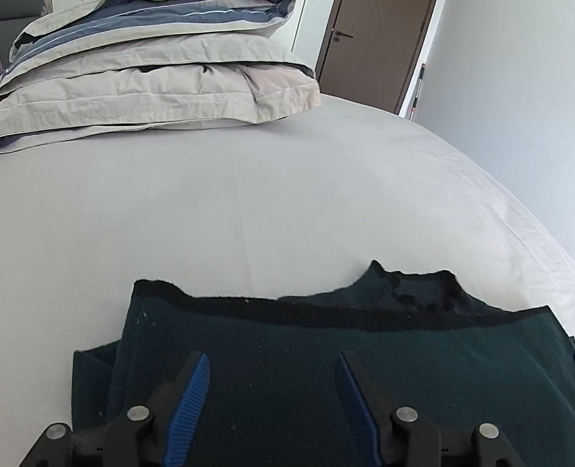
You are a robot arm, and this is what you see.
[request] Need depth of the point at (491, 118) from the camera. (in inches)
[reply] 60.2 inches.
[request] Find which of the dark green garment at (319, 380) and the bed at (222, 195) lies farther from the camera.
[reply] The bed.
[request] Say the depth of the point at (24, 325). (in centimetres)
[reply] 14.0 centimetres.
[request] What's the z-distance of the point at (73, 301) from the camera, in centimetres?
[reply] 17.0 centimetres.
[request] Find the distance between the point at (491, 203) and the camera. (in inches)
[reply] 23.4 inches.
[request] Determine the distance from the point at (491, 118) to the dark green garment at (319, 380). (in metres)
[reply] 2.129 metres.
